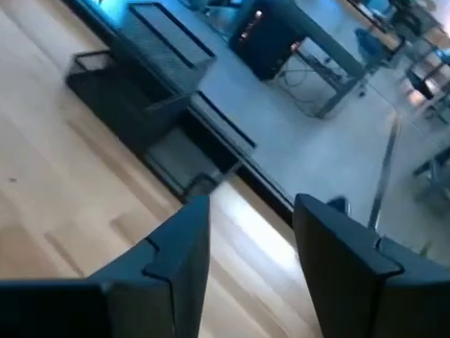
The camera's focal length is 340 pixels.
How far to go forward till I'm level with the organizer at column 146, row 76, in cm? 30.8
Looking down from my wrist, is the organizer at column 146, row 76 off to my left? yes
